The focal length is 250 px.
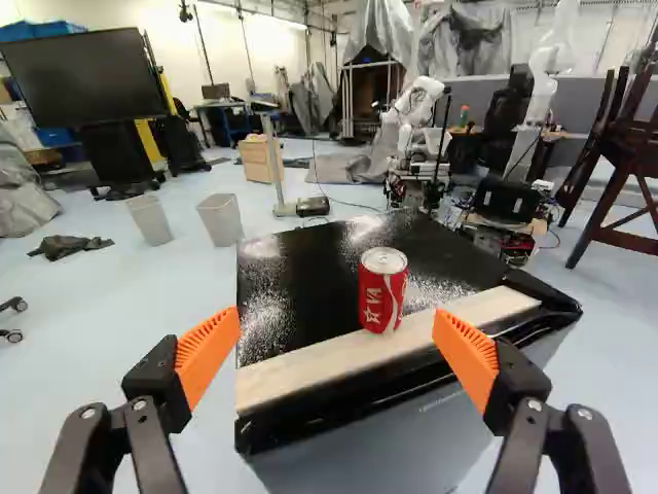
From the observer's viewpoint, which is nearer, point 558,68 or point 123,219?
point 558,68

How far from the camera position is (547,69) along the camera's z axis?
120.2cm

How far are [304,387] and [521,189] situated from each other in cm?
160.5

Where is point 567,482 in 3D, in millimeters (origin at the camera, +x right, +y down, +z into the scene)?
(88, 87, 90)

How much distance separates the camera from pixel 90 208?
308.3cm

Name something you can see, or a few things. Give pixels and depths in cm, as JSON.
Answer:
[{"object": "can", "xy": [381, 291], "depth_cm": 28.7}]

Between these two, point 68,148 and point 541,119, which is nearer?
point 541,119

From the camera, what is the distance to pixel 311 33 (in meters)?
7.16

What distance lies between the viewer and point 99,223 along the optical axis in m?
2.66

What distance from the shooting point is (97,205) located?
317.0cm

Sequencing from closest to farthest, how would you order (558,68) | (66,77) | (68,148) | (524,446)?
1. (524,446)
2. (558,68)
3. (66,77)
4. (68,148)

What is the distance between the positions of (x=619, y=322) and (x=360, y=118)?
5313 millimetres

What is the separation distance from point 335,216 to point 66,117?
11.185ft

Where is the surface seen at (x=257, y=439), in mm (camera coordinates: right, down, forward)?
(-84, 187, 250)

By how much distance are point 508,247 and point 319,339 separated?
165.9cm

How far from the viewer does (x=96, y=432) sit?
0.09m

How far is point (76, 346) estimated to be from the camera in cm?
128.8

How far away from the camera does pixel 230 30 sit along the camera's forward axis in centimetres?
594.3
